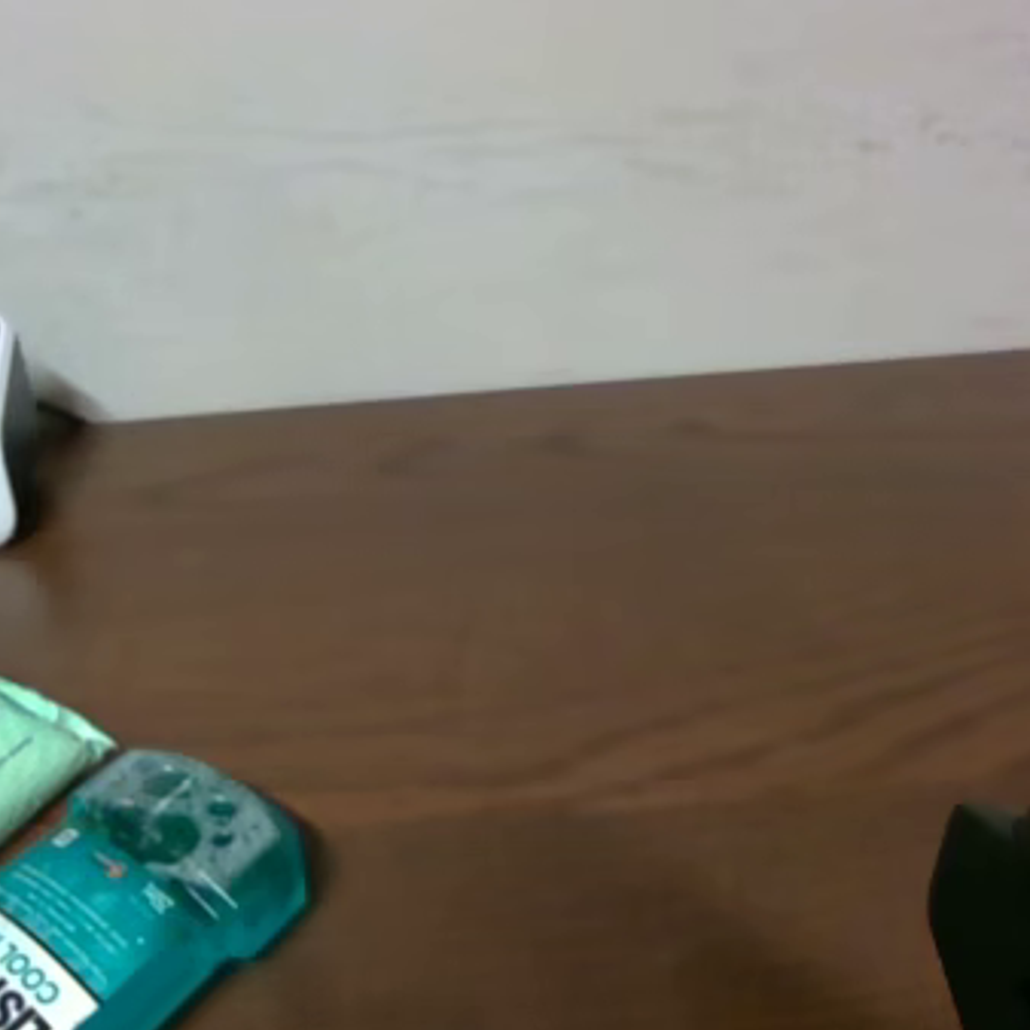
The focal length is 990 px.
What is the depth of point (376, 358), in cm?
59.2
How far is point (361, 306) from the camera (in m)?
0.575
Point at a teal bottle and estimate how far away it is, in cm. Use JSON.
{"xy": [153, 894], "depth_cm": 25.9}
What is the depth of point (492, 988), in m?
0.262
